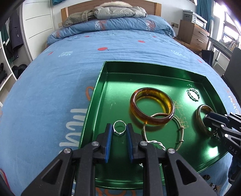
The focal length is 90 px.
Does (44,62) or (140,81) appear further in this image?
(44,62)

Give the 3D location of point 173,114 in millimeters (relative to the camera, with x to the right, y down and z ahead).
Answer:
(82, 19, 123)

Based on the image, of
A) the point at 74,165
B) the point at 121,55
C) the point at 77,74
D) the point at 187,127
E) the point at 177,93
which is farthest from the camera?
the point at 121,55

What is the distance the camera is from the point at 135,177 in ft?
0.28

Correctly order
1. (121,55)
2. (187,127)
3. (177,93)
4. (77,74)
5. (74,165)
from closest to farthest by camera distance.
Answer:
1. (74,165)
2. (187,127)
3. (177,93)
4. (77,74)
5. (121,55)

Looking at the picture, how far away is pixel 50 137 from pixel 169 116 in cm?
19.3

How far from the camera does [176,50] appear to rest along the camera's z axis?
40.2 centimetres

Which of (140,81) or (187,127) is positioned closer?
(187,127)

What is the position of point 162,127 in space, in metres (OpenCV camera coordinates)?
(0.067, 0.040, 0.128)

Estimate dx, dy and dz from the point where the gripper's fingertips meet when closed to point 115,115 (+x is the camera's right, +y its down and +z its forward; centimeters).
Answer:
(-0.6, -1.3, 1.3)

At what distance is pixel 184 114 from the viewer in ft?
0.47

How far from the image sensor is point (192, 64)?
0.30m

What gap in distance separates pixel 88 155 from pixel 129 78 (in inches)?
6.72

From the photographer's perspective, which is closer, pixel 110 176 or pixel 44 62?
pixel 110 176

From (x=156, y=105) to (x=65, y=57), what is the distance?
37.9cm

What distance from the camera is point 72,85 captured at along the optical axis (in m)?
0.19

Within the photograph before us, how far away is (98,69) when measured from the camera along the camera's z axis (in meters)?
0.23

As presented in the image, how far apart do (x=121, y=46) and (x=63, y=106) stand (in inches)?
13.40

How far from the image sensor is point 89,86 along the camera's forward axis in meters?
0.19

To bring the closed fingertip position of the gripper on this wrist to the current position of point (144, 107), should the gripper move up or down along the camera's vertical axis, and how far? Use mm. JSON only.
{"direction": "up", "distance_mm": 24}

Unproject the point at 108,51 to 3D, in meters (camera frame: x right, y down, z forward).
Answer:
(-0.043, -0.190, 0.313)

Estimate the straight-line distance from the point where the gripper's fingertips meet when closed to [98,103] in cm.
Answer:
5.1

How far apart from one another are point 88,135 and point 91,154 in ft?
0.14

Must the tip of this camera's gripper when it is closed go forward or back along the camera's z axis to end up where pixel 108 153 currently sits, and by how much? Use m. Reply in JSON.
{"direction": "back", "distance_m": 0.050}

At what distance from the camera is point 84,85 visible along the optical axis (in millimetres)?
188

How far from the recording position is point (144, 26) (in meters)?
0.73

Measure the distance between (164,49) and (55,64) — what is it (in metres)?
0.50
